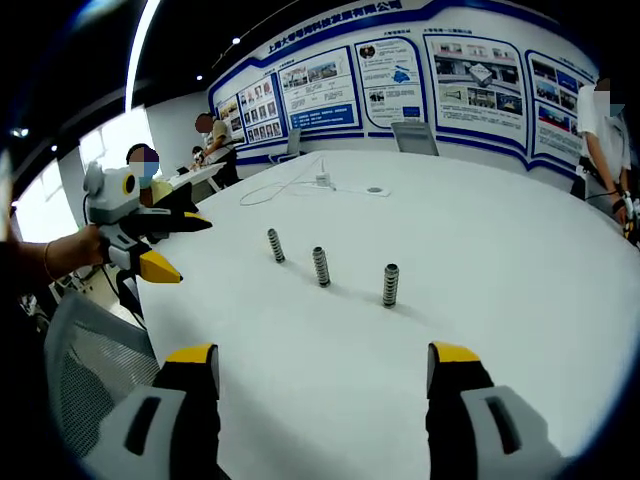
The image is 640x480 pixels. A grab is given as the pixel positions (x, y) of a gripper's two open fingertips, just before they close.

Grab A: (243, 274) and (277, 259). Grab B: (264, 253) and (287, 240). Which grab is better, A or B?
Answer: B

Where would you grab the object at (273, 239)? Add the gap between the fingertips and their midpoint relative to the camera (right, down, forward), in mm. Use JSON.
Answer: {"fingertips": [[260, 253], [291, 240]], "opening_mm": 55, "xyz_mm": [-76, -1, 329]}

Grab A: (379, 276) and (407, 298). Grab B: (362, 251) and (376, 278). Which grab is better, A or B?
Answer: A

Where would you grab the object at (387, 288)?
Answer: [[380, 274], [405, 301]]

